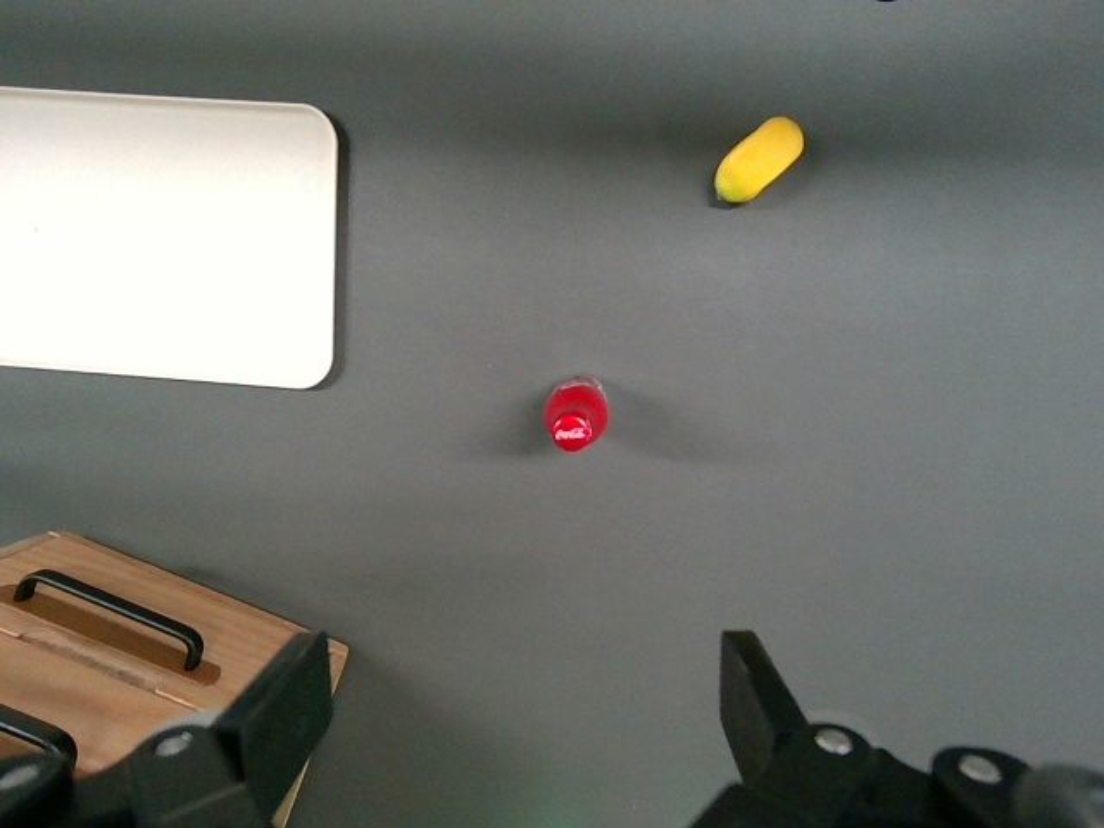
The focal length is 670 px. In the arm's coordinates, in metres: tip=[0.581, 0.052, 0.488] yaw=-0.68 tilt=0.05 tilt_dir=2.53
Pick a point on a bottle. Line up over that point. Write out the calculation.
Bottle: pixel (577, 409)
Where the gripper would land: (571, 433)
Offset right in the picture ≈ 0.004 m
Offset up in the picture ≈ 0.015 m
Picture right, in the arm's axes = (cos(yaw), sin(yaw)) = (cos(-0.68), sin(-0.68)) = (0.778, -0.629)
Picture up, in the arm's axes = (-sin(yaw), cos(yaw)) = (0.629, 0.778)
Move = offset right · picture right + offset up · picture up = 0.004 · (0.778, -0.629) + 0.015 · (0.629, 0.778) = (0.013, 0.009) m
New position = tip + move = (0.581, 0.052) + (0.013, 0.009) = (0.594, 0.061) m
Distance to move = √(0.013² + 0.009²) = 0.016 m
Lined up to begin with (within 0.02 m)? 0.016 < 0.02, so yes
